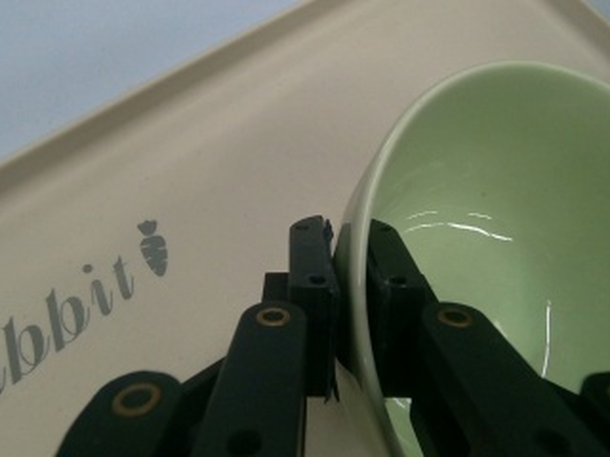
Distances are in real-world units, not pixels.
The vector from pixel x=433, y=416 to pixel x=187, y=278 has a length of 94 mm.
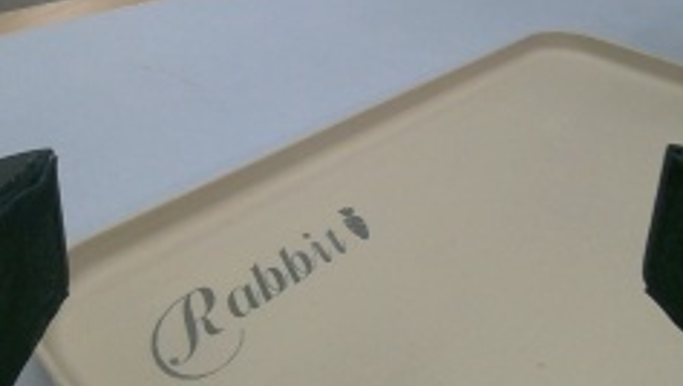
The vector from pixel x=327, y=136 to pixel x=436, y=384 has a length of 131 mm.
